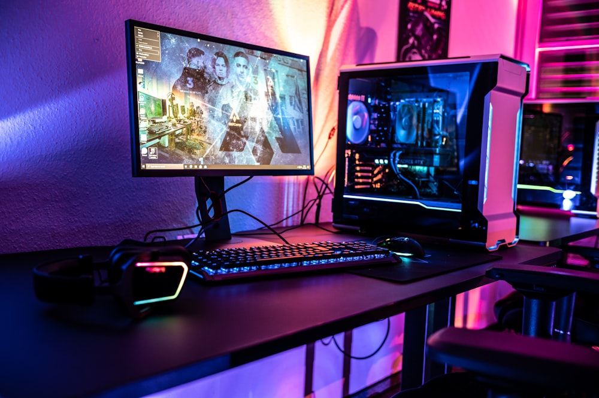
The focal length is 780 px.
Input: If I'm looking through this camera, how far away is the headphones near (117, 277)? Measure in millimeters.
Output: 1297 mm
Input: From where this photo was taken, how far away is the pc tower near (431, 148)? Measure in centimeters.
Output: 206.7 cm
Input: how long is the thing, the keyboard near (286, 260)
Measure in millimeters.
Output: 420 mm
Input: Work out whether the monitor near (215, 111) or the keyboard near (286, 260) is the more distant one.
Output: the monitor
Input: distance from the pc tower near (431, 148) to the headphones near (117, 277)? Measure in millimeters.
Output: 1041 mm
